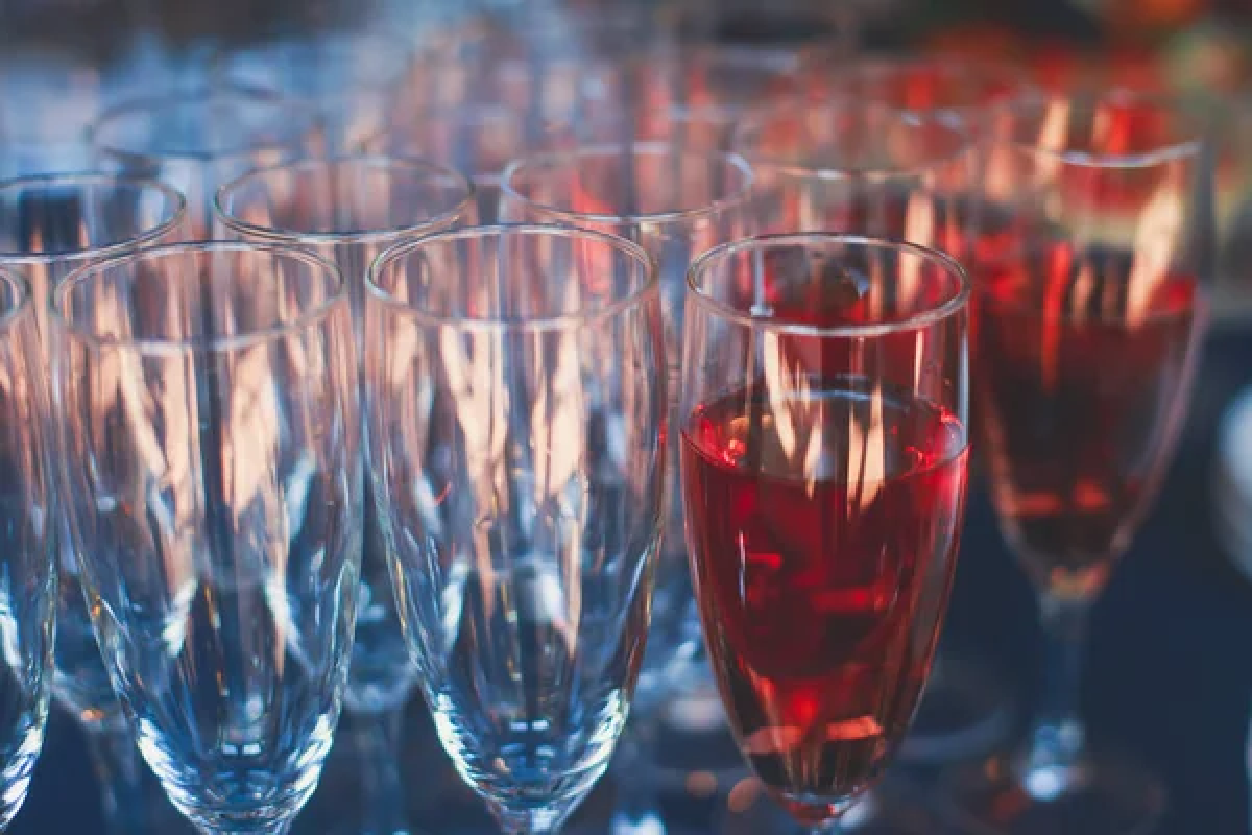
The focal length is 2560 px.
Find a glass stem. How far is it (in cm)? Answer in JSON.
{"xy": [1061, 687], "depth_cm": 60.4}
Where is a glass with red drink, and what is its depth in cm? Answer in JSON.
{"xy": [823, 495], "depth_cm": 45.0}
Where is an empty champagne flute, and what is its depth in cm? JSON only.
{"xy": [205, 140], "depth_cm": 60.8}
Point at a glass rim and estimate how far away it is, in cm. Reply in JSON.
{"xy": [197, 341], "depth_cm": 43.0}
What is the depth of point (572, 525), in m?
0.440
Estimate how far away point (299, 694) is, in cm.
45.0
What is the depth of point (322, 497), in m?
0.444
